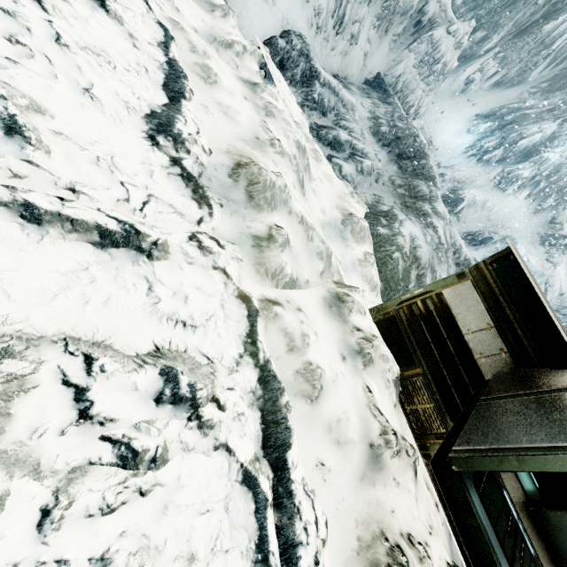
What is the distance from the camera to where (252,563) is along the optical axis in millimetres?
2988

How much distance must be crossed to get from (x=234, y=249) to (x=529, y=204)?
101ft

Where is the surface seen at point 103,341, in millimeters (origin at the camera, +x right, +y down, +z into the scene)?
(-1765, 568, 2775)

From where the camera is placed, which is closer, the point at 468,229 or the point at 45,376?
the point at 45,376

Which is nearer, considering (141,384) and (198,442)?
(141,384)

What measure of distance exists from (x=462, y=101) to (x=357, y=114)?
21559mm

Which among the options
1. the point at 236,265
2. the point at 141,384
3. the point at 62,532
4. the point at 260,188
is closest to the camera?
the point at 62,532

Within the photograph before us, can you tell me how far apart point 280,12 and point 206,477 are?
1659cm

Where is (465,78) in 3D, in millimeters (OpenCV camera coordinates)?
(17851, -20109, 27797)

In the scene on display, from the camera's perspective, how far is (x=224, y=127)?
634cm

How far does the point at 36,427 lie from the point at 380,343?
622cm

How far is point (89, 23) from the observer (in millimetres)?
4391

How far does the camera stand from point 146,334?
317 cm

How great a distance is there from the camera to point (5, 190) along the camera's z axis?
264cm

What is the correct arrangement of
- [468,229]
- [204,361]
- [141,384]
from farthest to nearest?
[468,229] > [204,361] > [141,384]

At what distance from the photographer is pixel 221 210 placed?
512cm

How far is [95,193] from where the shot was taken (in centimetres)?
332

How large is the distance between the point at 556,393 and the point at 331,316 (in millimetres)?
3758

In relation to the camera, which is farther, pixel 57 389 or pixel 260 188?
pixel 260 188

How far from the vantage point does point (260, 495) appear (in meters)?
3.28

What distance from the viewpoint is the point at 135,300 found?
3.23m

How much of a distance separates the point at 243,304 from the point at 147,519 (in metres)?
2.77

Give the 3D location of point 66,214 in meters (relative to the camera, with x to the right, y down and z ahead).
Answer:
(-2.23, -0.70, 2.91)
